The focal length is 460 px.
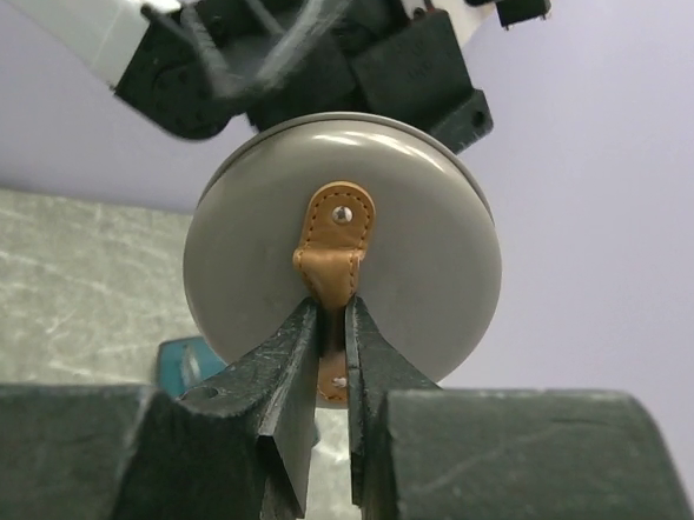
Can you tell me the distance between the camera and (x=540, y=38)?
0.732 m

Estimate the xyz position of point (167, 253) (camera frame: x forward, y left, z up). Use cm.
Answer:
(72.5, 28.0, 1.0)

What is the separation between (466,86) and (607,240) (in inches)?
19.74

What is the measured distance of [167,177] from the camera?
0.785 m

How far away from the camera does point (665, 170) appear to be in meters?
0.573

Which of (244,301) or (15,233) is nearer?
(244,301)

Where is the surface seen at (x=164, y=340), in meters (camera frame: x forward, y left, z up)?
(0.604, 0.238, -0.105)

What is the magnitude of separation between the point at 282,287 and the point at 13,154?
0.712 meters

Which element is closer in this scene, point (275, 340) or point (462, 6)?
point (275, 340)

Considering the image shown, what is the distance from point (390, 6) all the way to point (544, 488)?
20.9cm

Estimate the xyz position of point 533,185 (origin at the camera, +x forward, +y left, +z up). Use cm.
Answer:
(72.2, -29.2, 11.7)

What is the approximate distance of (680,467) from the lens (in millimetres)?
533

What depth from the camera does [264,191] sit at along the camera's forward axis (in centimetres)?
13.5

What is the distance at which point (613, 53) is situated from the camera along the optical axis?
24.93 inches

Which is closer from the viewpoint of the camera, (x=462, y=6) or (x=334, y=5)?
(x=334, y=5)

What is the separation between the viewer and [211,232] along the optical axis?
141mm

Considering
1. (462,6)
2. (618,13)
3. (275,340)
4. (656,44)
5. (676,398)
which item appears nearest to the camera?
(275,340)

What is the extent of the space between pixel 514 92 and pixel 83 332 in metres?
0.731

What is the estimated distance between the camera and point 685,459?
53.0 centimetres

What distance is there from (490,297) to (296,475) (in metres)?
0.082

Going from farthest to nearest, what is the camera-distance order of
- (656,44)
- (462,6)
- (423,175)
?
(656,44) → (462,6) → (423,175)

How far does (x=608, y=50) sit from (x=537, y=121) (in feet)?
0.435

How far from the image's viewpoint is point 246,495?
0.208 ft
